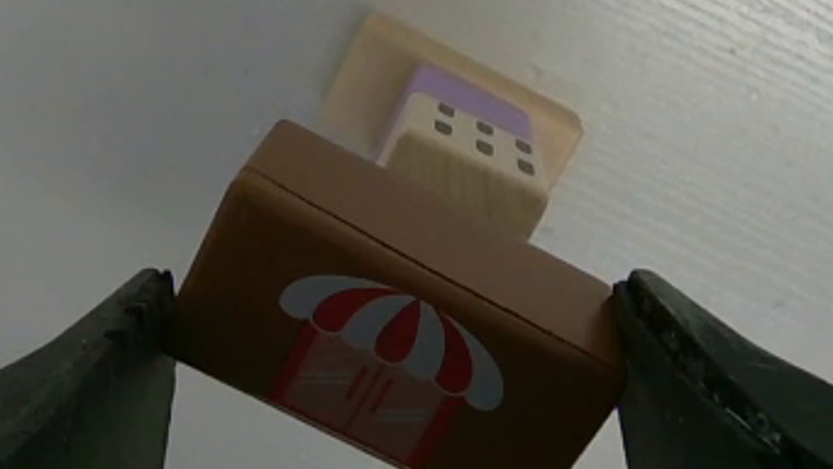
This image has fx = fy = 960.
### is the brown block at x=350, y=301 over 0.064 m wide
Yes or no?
no

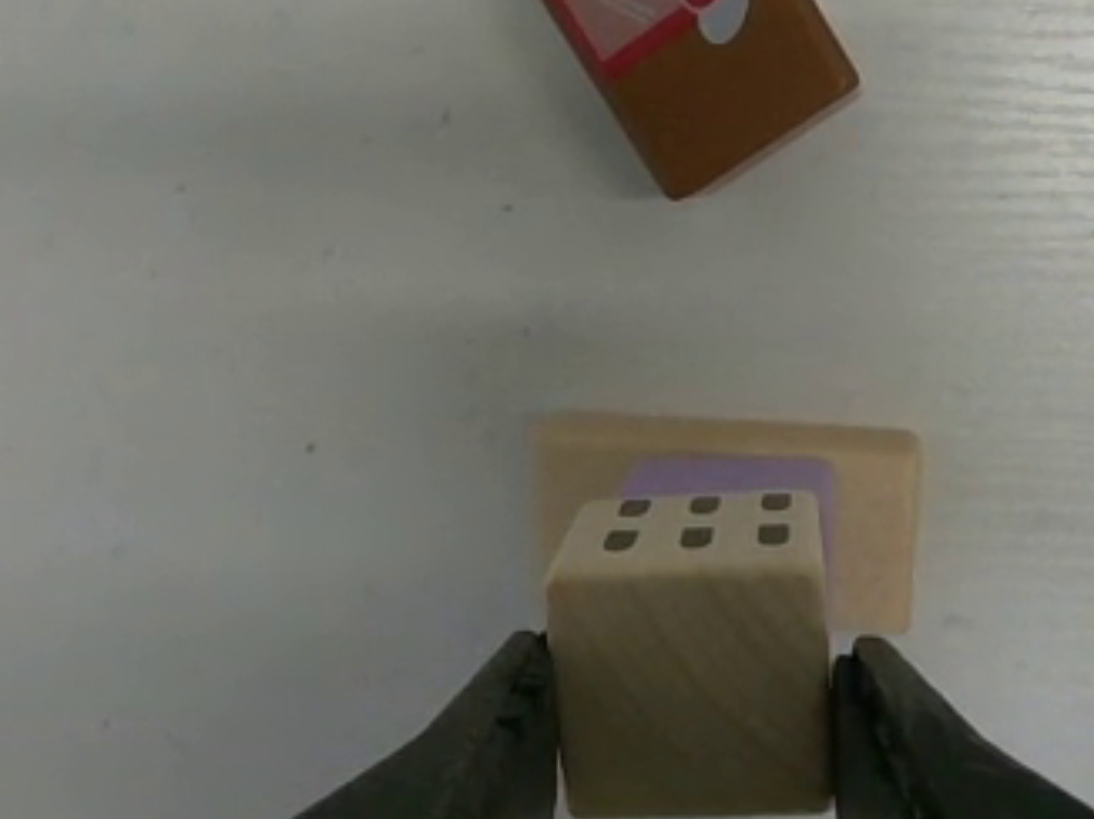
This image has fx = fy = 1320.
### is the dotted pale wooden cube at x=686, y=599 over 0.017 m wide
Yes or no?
yes

